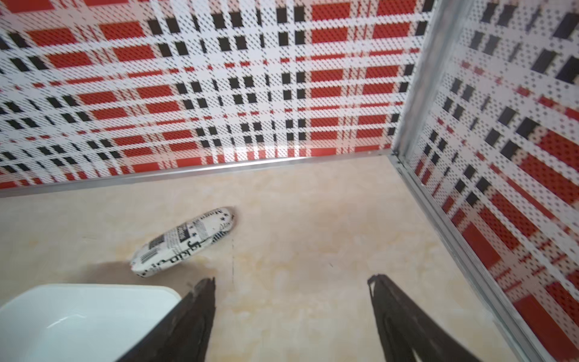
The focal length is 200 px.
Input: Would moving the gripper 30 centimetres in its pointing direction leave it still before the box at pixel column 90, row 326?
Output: no
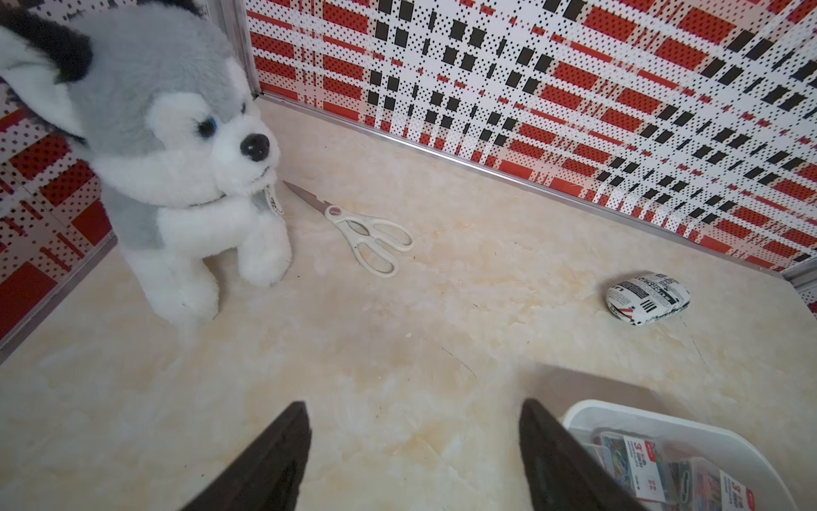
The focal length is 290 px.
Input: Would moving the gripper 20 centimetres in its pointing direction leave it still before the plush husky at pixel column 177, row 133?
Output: no
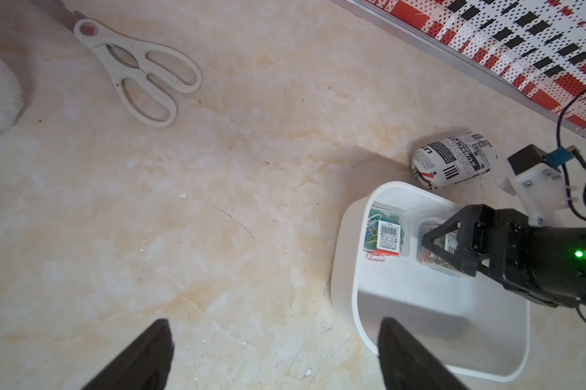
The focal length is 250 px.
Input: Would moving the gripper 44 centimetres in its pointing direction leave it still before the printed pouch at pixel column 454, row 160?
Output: no
